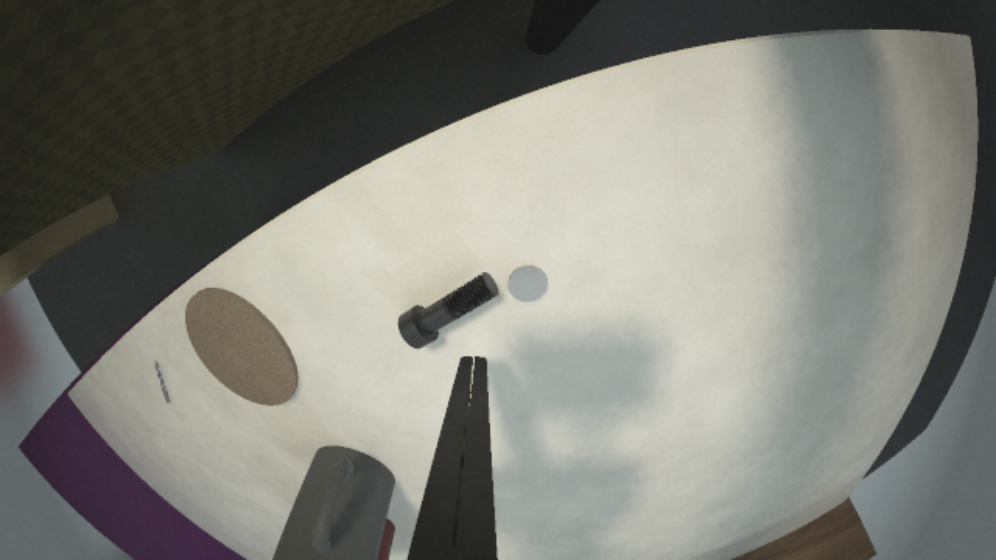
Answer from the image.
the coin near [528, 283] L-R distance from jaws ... 0.9 inches to the right.
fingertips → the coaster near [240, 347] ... 6.3 inches.
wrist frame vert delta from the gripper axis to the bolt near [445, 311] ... 0.5 inches up.
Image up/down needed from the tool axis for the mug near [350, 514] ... Down.
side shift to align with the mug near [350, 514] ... 3.4 inches to the left.
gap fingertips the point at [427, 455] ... 5.1 inches.
